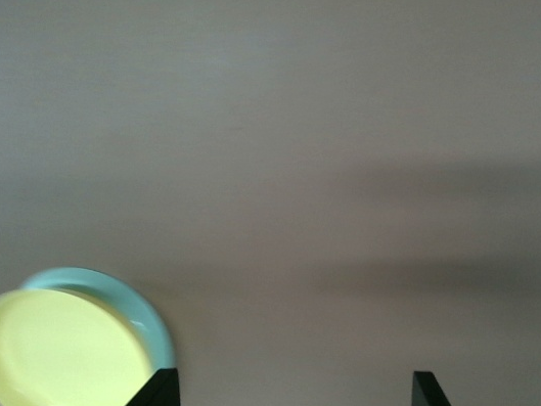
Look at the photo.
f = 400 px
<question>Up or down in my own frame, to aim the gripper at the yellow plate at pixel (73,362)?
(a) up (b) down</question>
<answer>(b) down</answer>
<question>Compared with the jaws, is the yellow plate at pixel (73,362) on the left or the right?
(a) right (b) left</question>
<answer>(b) left</answer>
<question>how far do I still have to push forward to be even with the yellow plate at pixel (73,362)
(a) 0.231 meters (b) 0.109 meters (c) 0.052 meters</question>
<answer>(a) 0.231 meters</answer>
